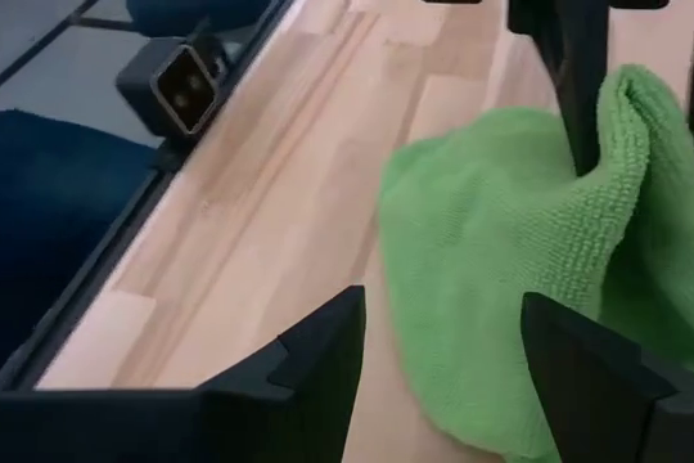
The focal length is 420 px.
To aim at the green towel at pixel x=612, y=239, where should the TCP go, across and up or down in cm? A rough figure will do. Tell me briefly.
Answer: Roughly 5 centimeters right and 1 centimeter up.
What's the camera depth reading for the green towel in cm? A rough figure will do. Tell me briefly.
Answer: About 11 centimeters from the camera.
